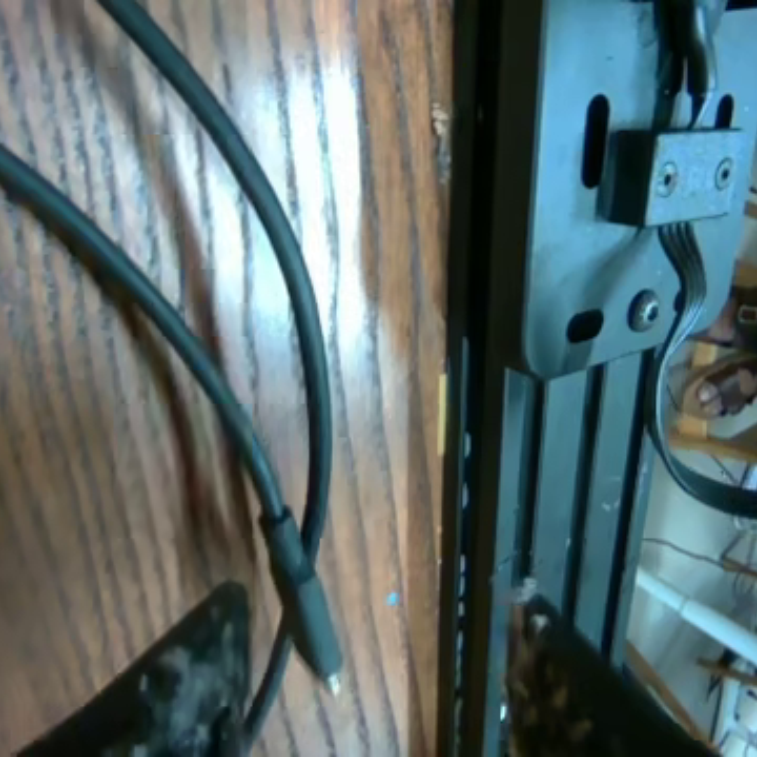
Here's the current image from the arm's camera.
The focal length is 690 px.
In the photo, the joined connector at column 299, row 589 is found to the left of the gripper.
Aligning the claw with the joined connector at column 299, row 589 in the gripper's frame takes 2 cm to the left and 2 cm down.
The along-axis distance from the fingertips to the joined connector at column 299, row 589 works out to 3 cm.
